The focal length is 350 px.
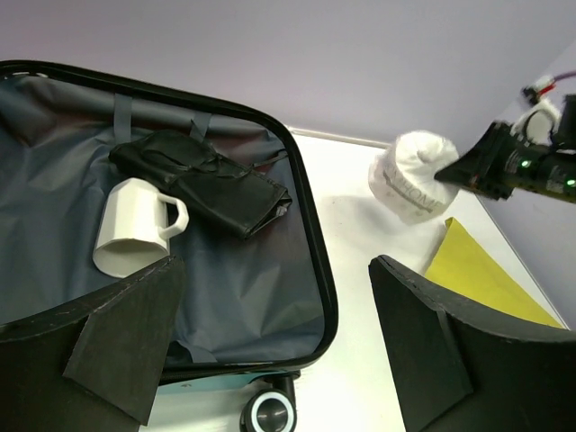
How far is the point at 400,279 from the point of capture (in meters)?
0.11

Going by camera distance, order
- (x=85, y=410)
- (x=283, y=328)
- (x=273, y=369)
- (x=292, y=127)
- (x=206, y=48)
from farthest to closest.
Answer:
(x=292, y=127) → (x=206, y=48) → (x=283, y=328) → (x=273, y=369) → (x=85, y=410)

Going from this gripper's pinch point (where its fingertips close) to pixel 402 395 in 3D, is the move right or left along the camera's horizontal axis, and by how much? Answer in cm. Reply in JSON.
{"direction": "right", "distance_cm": 4.2}

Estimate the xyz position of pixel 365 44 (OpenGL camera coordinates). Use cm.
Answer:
(14.6, 34.2, -67.7)

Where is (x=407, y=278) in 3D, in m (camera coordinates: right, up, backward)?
(0.038, -0.019, -0.113)

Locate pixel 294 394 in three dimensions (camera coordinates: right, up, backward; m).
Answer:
(0.005, -0.213, -0.430)

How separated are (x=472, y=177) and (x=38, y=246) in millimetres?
561

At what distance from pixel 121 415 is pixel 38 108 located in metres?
0.53

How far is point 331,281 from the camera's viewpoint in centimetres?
41.0

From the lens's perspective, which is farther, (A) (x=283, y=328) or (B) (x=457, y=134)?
(B) (x=457, y=134)

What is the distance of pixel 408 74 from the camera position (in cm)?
75.2

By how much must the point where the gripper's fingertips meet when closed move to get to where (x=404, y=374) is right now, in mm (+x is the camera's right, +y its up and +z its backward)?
(42, -32, 39)

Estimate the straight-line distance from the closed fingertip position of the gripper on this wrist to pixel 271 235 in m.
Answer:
0.35

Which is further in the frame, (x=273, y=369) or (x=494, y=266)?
(x=494, y=266)

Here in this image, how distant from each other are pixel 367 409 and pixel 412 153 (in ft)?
1.22

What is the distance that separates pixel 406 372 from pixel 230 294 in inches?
14.66

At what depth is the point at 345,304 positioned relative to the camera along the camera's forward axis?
0.54 meters

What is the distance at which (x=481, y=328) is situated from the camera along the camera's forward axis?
2.77 inches

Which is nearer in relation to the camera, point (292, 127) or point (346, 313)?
point (346, 313)

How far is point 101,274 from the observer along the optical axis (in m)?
0.42

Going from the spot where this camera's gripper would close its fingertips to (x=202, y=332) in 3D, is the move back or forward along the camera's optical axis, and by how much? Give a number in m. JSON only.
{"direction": "forward", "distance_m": 0.260}

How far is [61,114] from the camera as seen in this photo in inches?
19.73

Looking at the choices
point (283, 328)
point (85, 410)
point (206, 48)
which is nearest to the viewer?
point (85, 410)

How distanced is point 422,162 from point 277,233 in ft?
0.83

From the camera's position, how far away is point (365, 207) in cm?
70.4

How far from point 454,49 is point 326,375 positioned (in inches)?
27.14

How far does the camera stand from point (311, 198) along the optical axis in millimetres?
489
